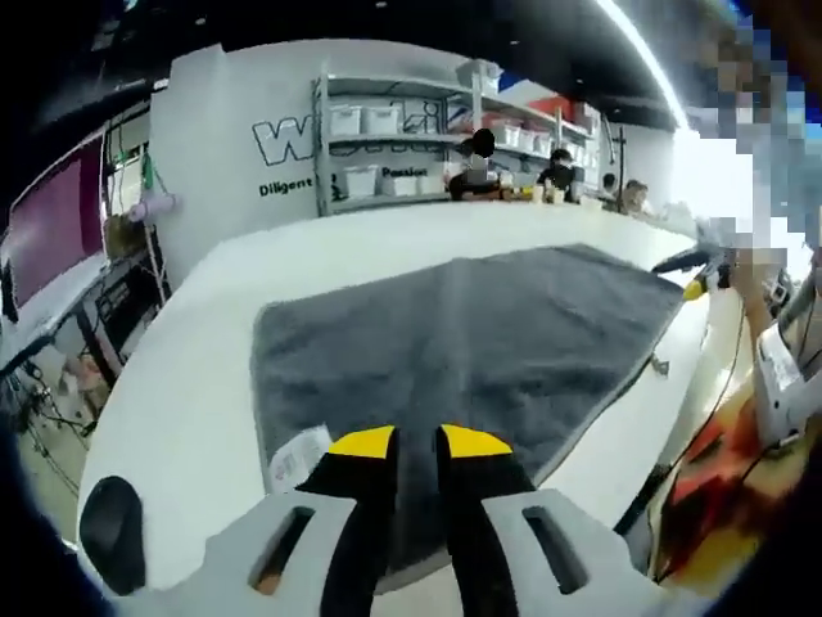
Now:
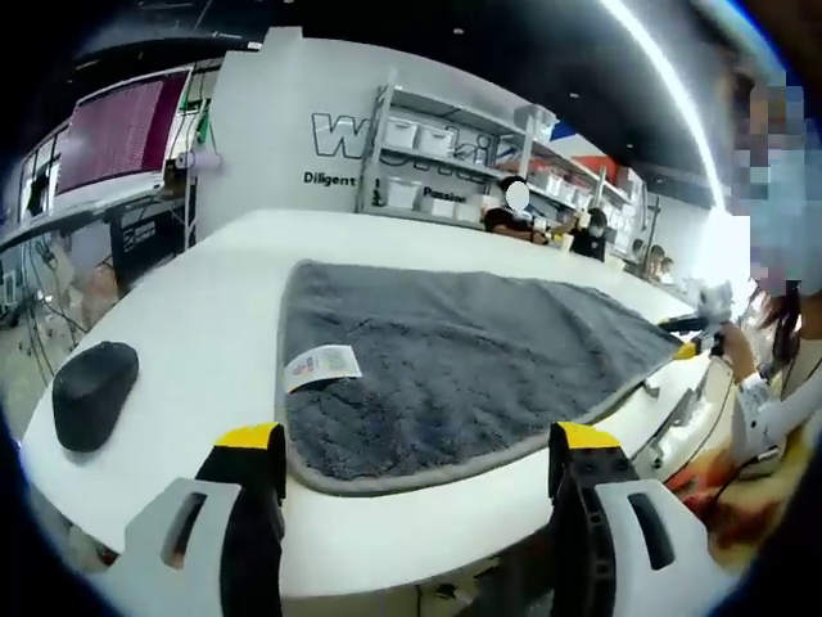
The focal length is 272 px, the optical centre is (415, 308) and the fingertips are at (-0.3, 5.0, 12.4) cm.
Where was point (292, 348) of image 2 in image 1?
[271, 440]
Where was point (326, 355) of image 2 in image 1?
[303, 448]
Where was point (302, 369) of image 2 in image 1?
[282, 473]
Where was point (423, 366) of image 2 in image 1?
[411, 422]
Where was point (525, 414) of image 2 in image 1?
[521, 451]
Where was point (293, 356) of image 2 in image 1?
[273, 452]
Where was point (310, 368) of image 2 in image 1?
[289, 471]
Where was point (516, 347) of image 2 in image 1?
[510, 357]
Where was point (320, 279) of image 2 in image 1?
[288, 328]
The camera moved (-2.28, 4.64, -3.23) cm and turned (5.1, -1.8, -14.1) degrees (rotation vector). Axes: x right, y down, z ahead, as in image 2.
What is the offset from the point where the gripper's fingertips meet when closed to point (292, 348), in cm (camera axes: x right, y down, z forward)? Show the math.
In image 1: (271, 440)
Lens distortion: too large to triangulate
Estimated depth: about 18.3 cm
Right of the camera: about -9.0 cm
Down from the camera: about 3.0 cm
Offset = (right, down, depth) - fingertips = (-9.0, 3.0, 18.3) - (-0.3, 5.0, 12.4) = (-8.7, -2.0, 5.9) cm
Between the fingers? no
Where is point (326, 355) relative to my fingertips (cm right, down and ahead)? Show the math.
In image 1: (303, 448)
Lens distortion: too large to triangulate
Estimated depth: about 17.3 cm
Right of the camera: about -5.9 cm
Down from the camera: about 3.1 cm
Offset = (right, down, depth) - fingertips = (-5.9, 3.1, 17.3) - (-0.3, 5.0, 12.4) = (-5.6, -1.9, 4.9) cm
Between the fingers? no
